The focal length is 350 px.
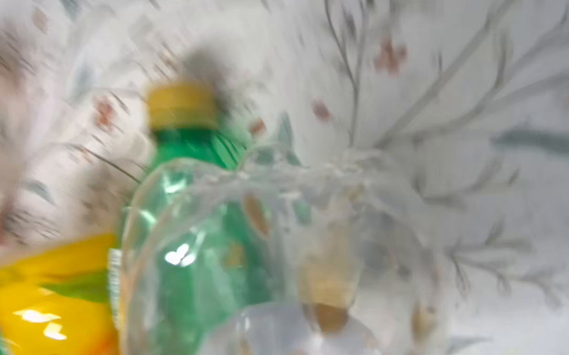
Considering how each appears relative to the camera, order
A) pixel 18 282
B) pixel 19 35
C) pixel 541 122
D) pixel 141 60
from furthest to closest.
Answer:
pixel 19 35 → pixel 141 60 → pixel 18 282 → pixel 541 122

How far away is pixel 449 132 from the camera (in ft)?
0.43

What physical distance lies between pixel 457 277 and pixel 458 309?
12 millimetres

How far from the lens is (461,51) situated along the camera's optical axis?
0.13 metres

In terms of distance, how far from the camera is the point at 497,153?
0.13 metres

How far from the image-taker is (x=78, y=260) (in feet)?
0.49

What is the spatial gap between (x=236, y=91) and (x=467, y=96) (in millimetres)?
97

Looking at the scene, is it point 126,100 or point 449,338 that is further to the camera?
point 126,100

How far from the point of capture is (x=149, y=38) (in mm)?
184

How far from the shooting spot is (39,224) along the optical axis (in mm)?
228

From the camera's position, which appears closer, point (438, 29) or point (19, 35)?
point (438, 29)

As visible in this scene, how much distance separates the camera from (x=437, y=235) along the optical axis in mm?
136

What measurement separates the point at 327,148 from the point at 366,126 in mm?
18

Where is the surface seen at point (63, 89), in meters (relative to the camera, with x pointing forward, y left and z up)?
(0.210, 0.127, 0.047)

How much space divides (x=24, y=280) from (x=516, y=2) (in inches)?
8.20

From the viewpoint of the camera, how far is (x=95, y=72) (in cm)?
20.0

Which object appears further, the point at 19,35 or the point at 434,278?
the point at 19,35

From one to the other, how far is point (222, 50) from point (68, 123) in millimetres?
108

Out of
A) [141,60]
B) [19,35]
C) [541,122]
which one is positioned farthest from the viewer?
[19,35]

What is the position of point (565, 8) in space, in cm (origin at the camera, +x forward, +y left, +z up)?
(11.7, -9.2, 5.1)

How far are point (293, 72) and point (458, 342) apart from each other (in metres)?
0.12

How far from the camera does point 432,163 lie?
5.33 inches

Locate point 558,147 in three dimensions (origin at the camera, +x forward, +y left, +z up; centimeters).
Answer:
(11.9, -9.4, 0.9)
